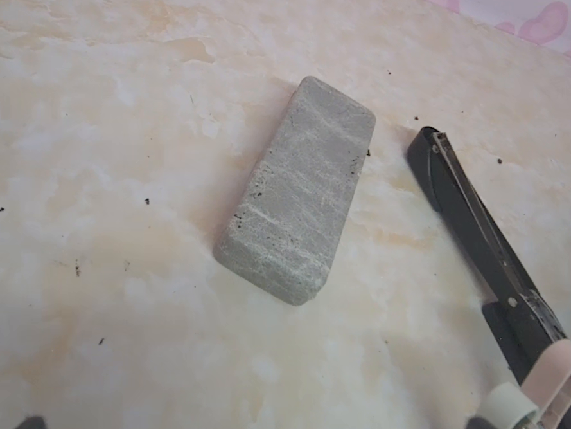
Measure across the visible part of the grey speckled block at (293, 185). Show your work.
Real size ≈ 6.5 cm
Endpoints: (255, 166), (347, 213)
Apparent size = sqrt((347 - 255)^2 + (213 - 166)^2) = 103 px
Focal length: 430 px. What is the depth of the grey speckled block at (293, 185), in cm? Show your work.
Depth = focal length * real size / apparent size = 430 * 6.5 / 103 = 27.1 cm
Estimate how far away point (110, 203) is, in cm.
26.8
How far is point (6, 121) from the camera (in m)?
0.275
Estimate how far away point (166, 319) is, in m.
0.241
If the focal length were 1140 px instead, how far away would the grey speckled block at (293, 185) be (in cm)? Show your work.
Depth = focal length * real size / apparent size = 1140 * 6.5 / 103 = 71.9 cm
